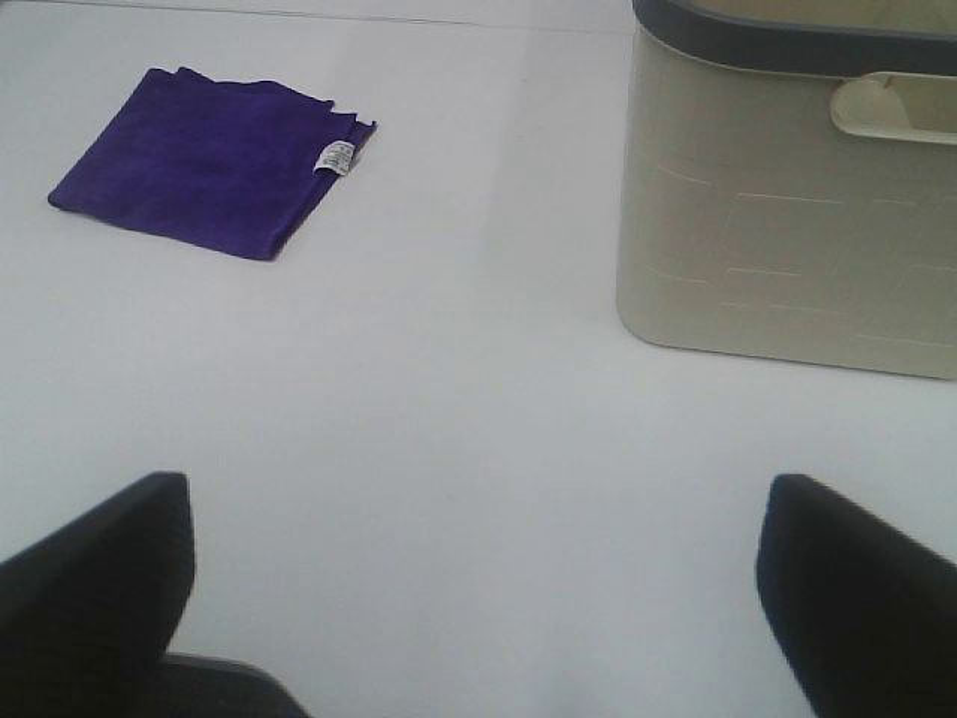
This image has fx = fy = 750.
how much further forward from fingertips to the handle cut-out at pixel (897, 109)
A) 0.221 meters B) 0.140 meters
A) 0.221 meters

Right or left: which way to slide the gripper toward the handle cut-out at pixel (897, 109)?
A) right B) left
A) right

